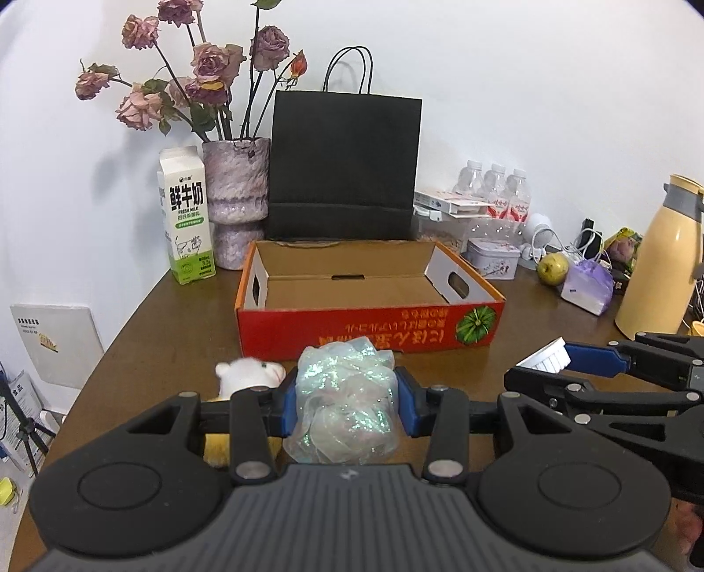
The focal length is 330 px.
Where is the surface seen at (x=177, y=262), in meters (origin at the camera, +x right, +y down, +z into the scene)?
(-0.296, -0.055, 0.508)

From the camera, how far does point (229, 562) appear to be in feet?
0.112

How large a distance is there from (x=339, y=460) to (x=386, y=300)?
0.422 m

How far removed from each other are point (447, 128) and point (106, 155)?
76.5 cm

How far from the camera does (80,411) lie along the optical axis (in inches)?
9.97

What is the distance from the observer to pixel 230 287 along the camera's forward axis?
53.0 cm

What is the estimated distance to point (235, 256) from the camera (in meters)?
0.580

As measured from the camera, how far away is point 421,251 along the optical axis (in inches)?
23.05

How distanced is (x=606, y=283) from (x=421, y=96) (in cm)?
53.9

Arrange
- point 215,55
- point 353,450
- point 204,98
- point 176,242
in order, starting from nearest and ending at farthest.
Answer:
point 353,450 → point 215,55 → point 204,98 → point 176,242

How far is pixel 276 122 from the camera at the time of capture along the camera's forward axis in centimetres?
48.8

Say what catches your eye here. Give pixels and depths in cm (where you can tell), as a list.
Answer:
- yellow thermos (658, 255)
- pear (552, 269): 59.5 cm
- black paper bag (346, 167): 53.5 cm
- milk carton (187, 216): 49.0 cm
- tin (491, 260): 61.1 cm
- purple pouch (588, 288): 52.0 cm

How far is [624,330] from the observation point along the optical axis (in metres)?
0.449

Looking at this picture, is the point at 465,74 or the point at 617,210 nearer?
the point at 465,74

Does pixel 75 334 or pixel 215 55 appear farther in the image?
pixel 75 334

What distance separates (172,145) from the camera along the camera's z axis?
0.567 metres

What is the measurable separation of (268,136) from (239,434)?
625mm

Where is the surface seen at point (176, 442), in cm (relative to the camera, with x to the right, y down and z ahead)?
(-4.2, 3.6, 6.5)
